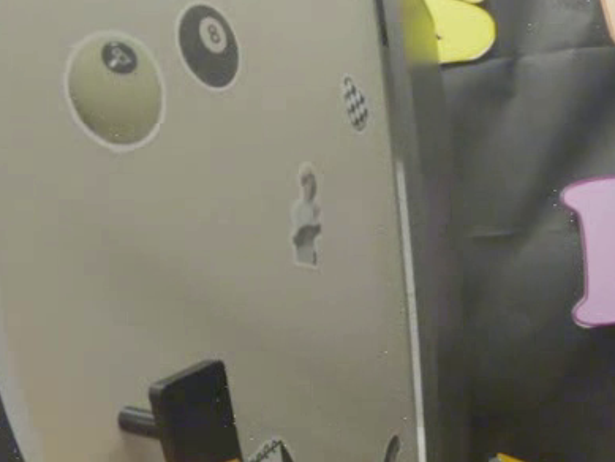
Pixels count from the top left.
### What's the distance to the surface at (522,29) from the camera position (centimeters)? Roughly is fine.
roughly 83 cm

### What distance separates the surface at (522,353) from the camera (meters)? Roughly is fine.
roughly 0.85 m

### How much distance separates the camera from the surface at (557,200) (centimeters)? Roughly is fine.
roughly 83 cm

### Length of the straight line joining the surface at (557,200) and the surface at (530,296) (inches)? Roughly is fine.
roughly 8 in

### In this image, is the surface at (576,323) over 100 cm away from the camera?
no

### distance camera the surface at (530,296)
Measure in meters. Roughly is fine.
roughly 0.85 m

